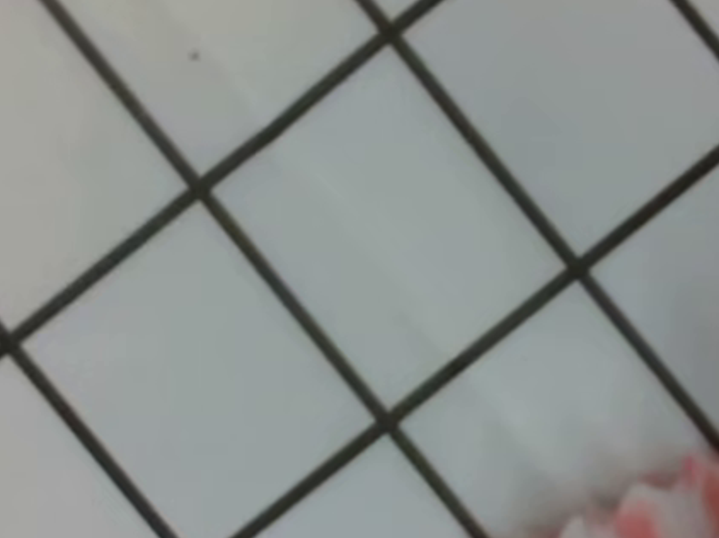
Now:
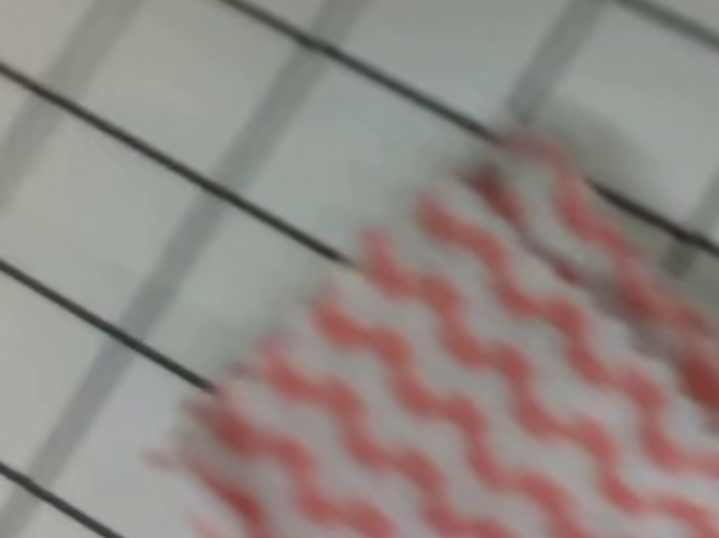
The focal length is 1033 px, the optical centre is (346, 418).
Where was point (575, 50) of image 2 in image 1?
out of view
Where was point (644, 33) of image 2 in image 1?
out of view
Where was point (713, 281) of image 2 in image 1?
out of view
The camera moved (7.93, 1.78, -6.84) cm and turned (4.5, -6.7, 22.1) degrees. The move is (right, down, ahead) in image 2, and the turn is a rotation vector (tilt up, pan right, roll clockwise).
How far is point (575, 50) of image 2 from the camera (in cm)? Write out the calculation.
Same point in image 1: out of view, so can't triangulate
Estimated depth ≈ 23.1 cm
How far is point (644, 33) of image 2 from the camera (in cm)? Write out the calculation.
Same point in image 1: out of view, so can't triangulate
Estimated depth ≈ 23.0 cm
